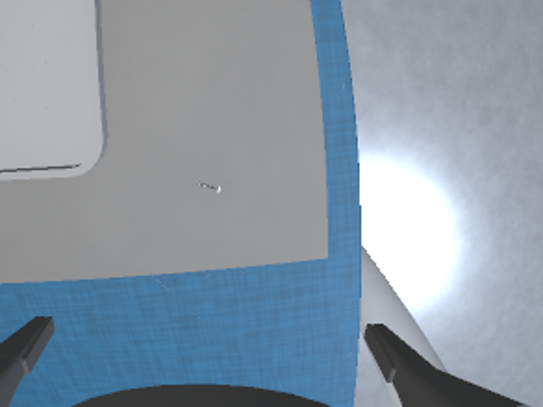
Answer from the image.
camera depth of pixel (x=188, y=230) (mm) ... 340
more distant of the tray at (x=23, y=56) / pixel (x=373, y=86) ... pixel (x=373, y=86)
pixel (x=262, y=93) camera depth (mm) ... 310
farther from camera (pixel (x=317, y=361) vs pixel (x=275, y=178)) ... pixel (x=317, y=361)
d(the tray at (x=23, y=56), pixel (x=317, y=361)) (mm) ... 416
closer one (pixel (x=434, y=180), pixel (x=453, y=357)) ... pixel (x=434, y=180)
